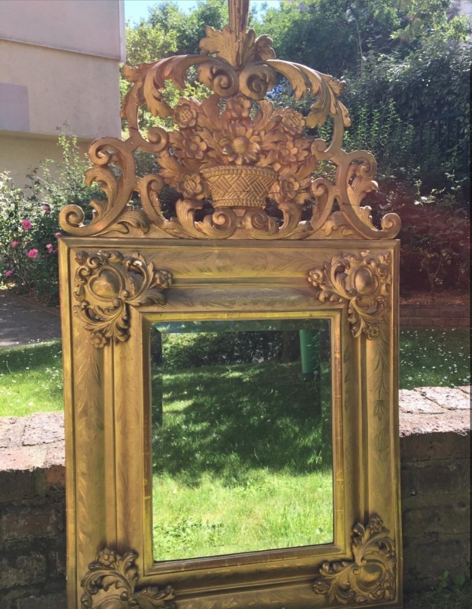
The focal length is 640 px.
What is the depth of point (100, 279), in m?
1.438
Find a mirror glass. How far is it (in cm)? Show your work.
Pixel: (240, 436)
Edge pixels: (233, 553), (247, 320)
Span in the image = sqrt((247 - 233)^2 + (553 - 320)^2) = 233 px
Actual span ≈ 56.8 cm
Depth = focal length * actual span / span in the image = 640 * 56.8 / 233 = 156.0 cm
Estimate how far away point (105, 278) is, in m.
1.438
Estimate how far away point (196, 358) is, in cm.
150.9
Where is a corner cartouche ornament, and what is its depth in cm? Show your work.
Pixel: (115, 292)
Edge pixels: (83, 320), (145, 262)
Span in the image = sqrt((145 - 83)^2 + (320 - 262)^2) = 85 px
Actual span ≈ 19.3 cm
Depth = focal length * actual span / span in the image = 640 * 19.3 / 85 = 145.3 cm
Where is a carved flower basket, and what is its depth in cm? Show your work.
Pixel: (239, 185)
Edge pixels: (208, 184), (271, 185)
Span in the image = sqrt((271 - 208)^2 + (185 - 184)^2) = 63 px
Actual span ≈ 15.0 cm
Depth = focal length * actual span / span in the image = 640 * 15.0 / 63 = 152.4 cm
